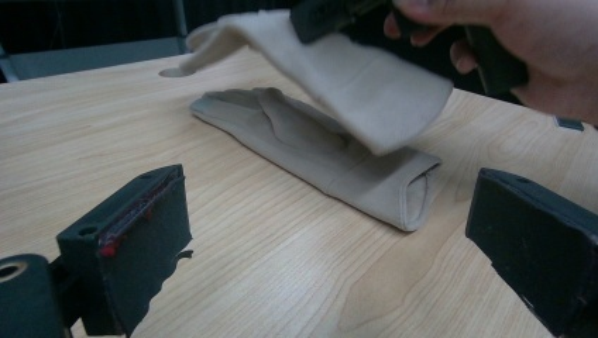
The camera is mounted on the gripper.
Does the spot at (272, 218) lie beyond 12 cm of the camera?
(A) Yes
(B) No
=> A
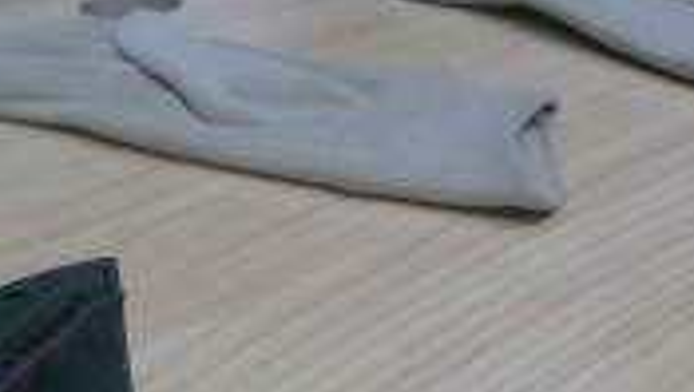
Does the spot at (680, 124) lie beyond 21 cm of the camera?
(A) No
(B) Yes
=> B
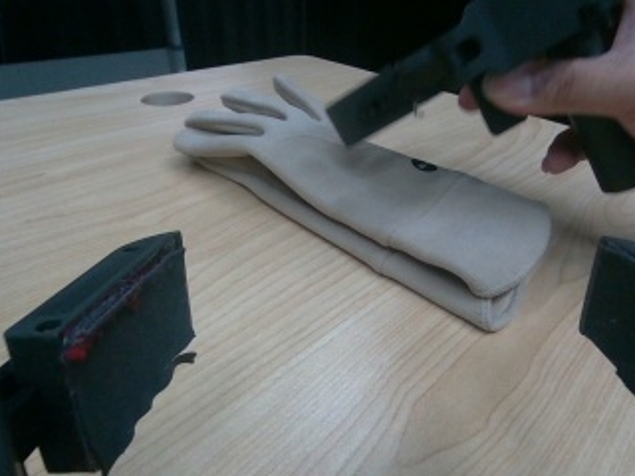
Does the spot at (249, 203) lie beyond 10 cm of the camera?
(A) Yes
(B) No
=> A
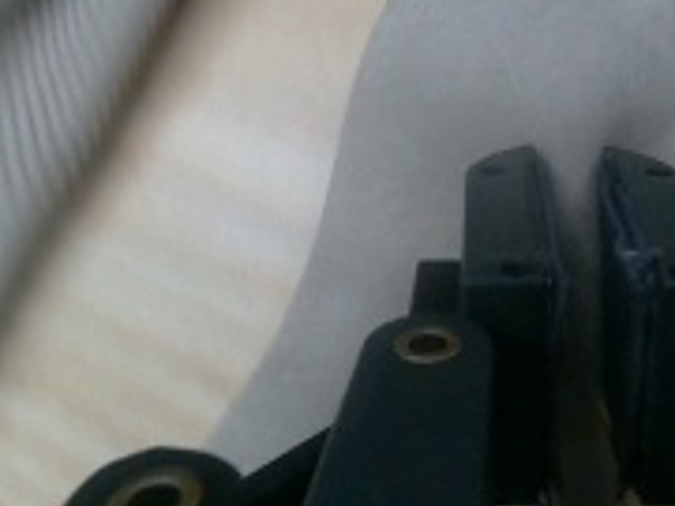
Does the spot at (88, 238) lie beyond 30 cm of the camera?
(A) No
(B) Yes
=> A
